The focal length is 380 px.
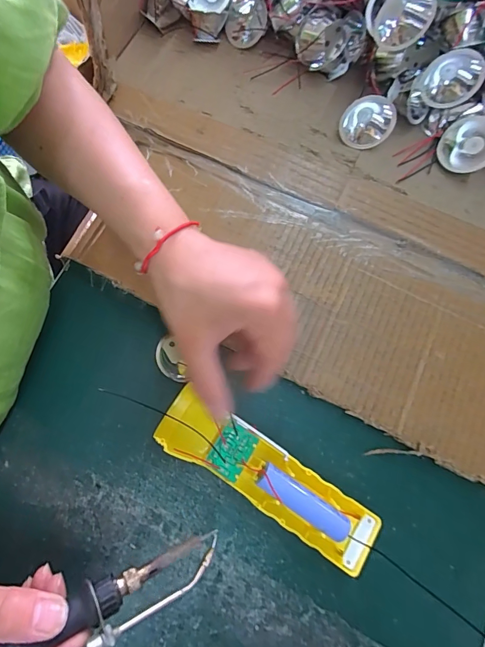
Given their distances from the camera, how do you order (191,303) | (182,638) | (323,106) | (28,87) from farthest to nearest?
(323,106) > (182,638) > (191,303) > (28,87)

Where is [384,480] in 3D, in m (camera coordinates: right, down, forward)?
(0.099, 0.115, 0.327)

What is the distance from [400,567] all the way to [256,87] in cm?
42.0

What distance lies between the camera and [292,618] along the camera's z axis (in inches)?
11.56

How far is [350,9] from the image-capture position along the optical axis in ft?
1.19

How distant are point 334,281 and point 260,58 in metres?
0.24

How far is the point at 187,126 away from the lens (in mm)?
349

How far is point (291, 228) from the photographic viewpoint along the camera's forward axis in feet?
1.16

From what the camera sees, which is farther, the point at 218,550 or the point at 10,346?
the point at 218,550

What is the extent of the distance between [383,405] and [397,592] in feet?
0.42

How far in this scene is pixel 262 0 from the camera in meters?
0.34

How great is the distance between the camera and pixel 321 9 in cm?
34.6

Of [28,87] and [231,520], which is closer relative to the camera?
[28,87]

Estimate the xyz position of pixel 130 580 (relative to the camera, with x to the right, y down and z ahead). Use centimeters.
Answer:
(-6.9, 14.7, 22.5)

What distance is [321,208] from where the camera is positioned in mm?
357

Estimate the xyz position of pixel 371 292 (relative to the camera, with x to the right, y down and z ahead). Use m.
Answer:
(0.103, -0.030, 0.354)

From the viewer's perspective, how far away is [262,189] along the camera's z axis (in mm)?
352

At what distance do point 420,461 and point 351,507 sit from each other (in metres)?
0.07

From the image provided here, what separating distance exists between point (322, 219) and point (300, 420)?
17.5 centimetres

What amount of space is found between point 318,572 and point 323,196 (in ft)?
0.98

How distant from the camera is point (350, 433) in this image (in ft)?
1.09

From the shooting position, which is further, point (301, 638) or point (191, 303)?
point (301, 638)

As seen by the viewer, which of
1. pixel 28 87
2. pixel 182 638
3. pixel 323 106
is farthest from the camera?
pixel 323 106
